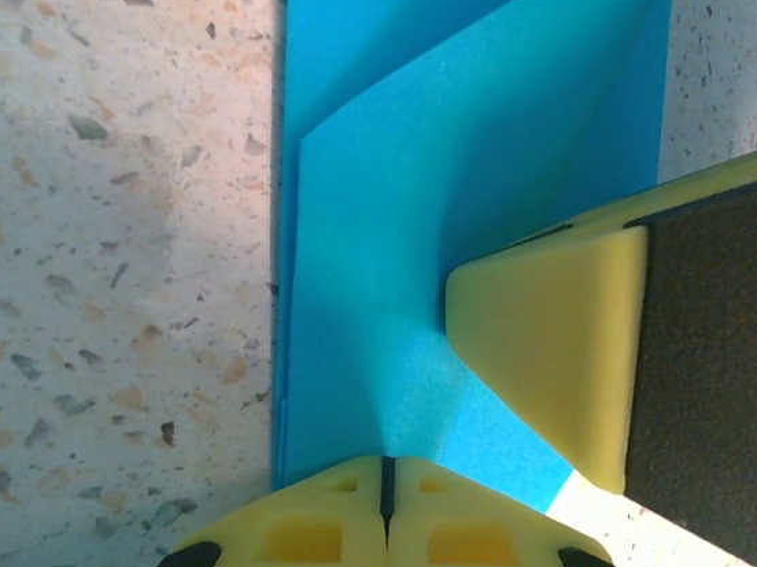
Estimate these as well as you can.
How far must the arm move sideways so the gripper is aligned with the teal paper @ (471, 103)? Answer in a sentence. The lateral shift required before the jaws line up with the teal paper @ (471, 103) is 1.5 centimetres right.
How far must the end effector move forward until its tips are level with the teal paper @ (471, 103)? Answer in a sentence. Measured along the approach axis, the fingertips are short of the teal paper @ (471, 103) by 4.1 centimetres.
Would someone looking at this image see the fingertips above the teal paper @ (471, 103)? No.
